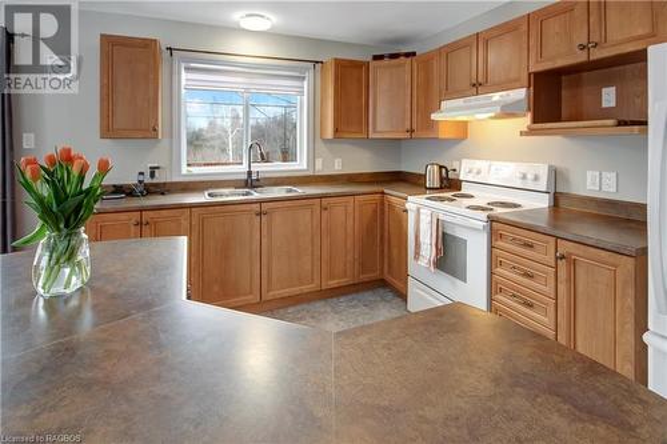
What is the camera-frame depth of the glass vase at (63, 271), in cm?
124.4
